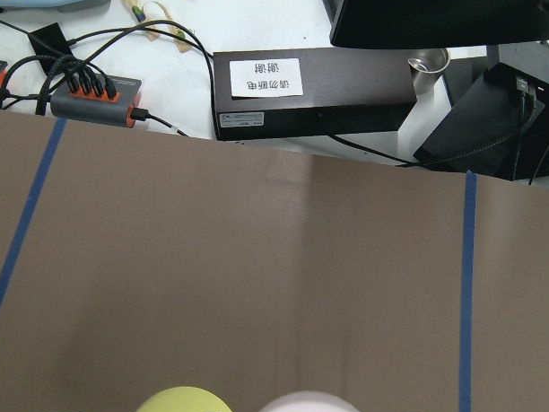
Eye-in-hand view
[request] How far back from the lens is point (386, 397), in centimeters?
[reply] Somewhere near 33.8 centimeters.
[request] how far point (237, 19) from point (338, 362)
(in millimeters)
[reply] approx 466 millimeters
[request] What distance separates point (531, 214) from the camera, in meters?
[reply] That's 0.391 meters.
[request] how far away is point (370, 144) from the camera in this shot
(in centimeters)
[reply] The depth is 52.0 centimeters.
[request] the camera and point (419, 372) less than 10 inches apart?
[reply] No
